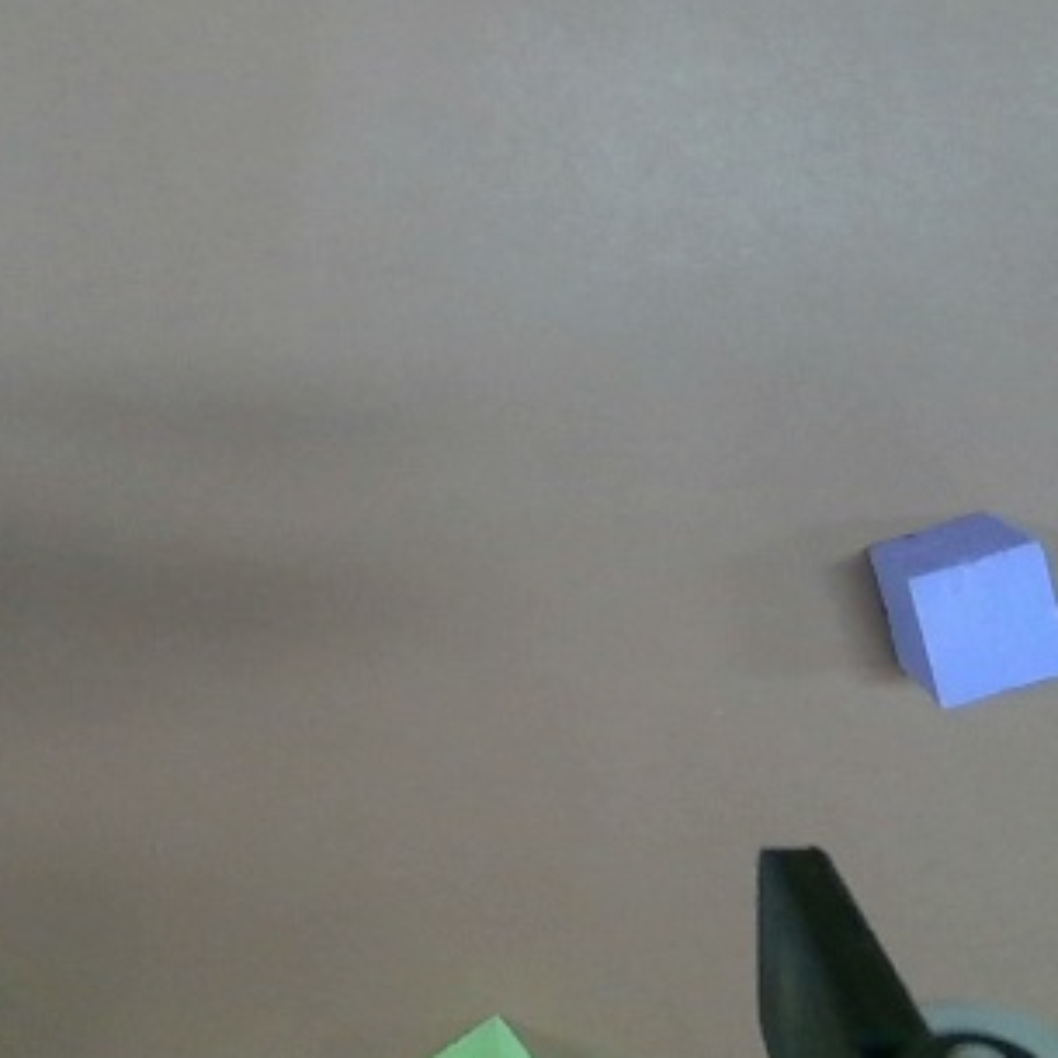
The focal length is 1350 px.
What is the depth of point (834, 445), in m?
0.613
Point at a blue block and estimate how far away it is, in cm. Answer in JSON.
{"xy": [976, 619], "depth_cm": 56.0}
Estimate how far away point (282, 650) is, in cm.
62.9
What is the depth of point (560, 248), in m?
0.606
